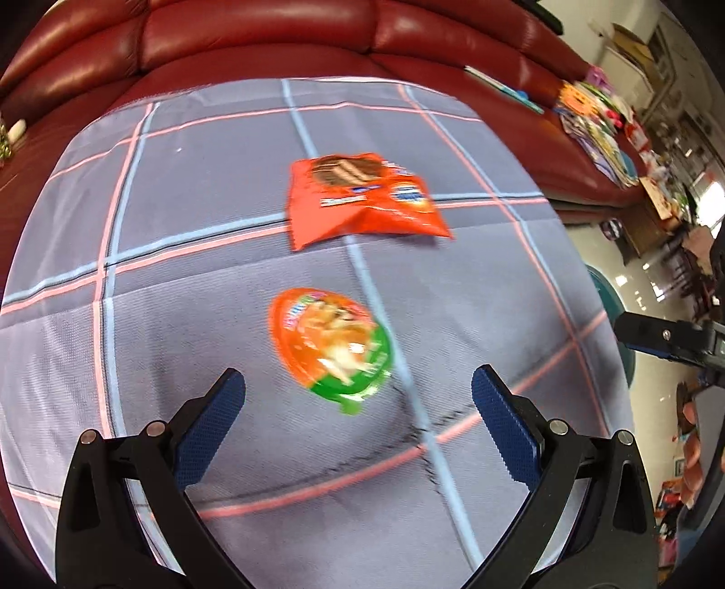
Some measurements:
- What's the camera's distance to the spot at pixel (181,115) (centimeters)?
- Somewhere near 20.9cm.
- What's the camera's distance to the spot at pixel (410,70) (centimeters)?
- Somewhere near 58.7cm.
- What's the camera's distance to the spot at pixel (353,394) (centimeters)?
- Somewhere near 13.0cm.
